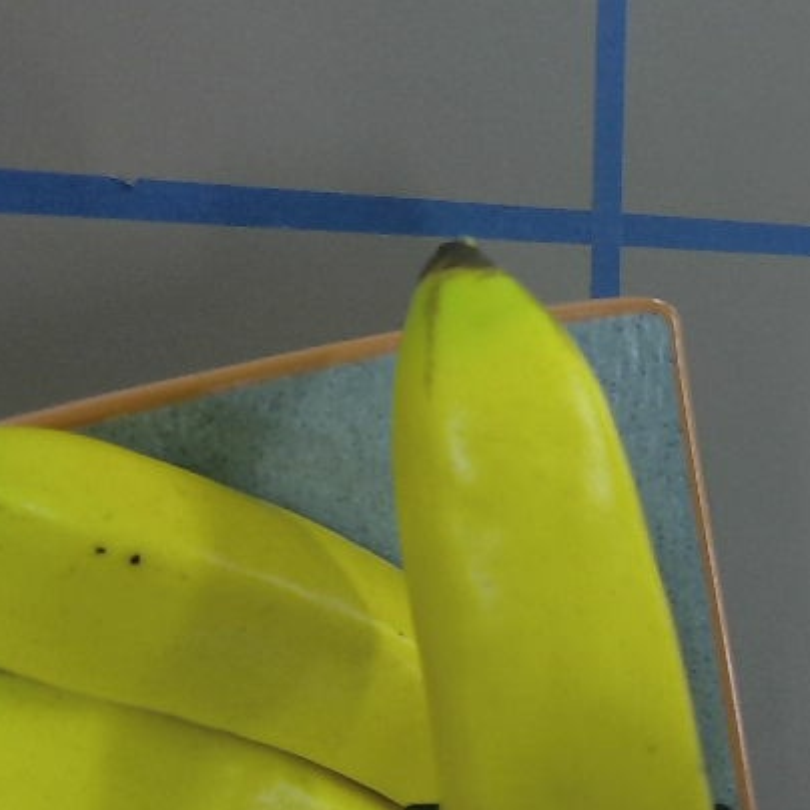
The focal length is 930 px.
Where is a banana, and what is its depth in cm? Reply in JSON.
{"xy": [77, 562], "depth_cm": 14.3}
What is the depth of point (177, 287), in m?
0.229
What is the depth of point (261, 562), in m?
0.159
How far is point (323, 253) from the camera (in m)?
0.244
